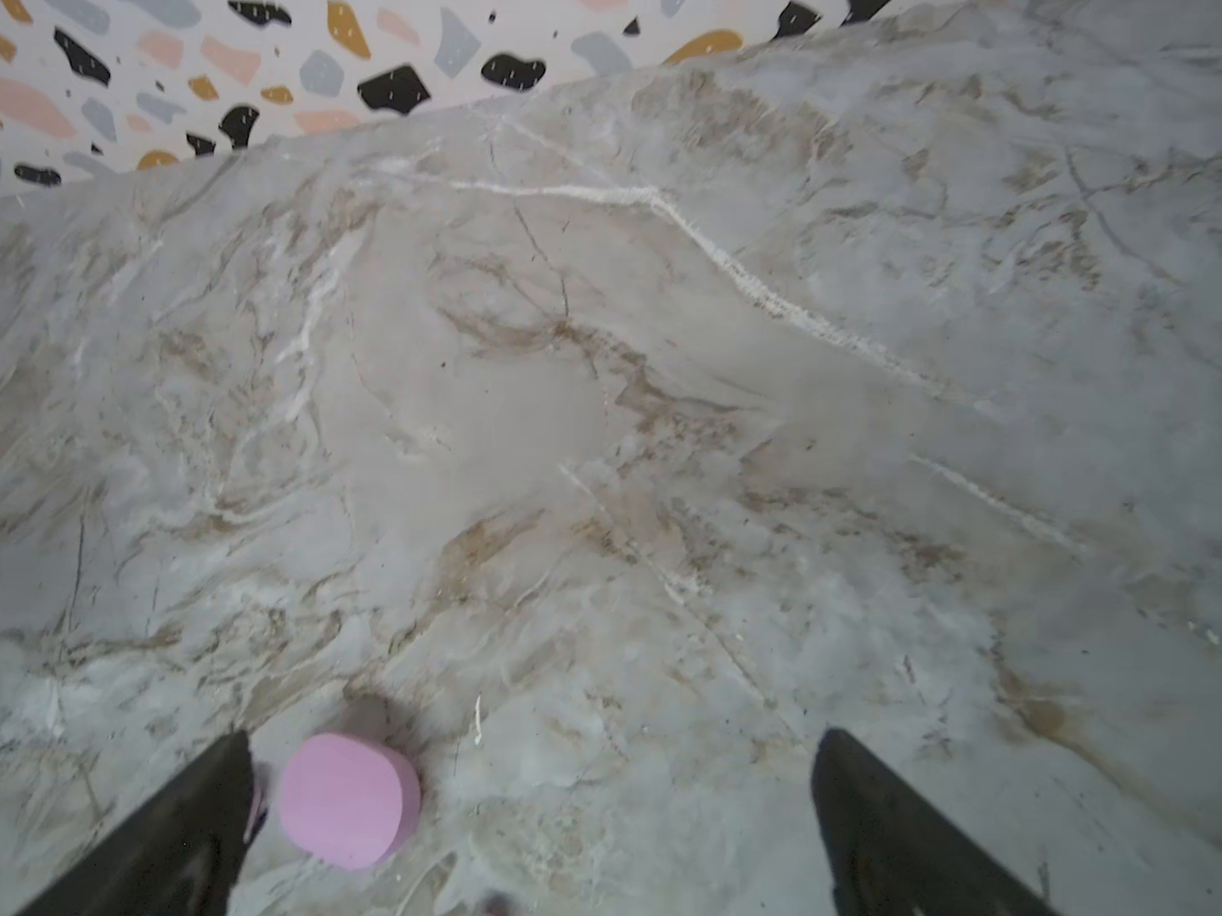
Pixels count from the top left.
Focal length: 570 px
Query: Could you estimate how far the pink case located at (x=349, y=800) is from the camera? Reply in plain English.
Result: It's roughly 23.2 centimetres from the lens.
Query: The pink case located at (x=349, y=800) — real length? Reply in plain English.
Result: Roughly 6.4 centimetres.
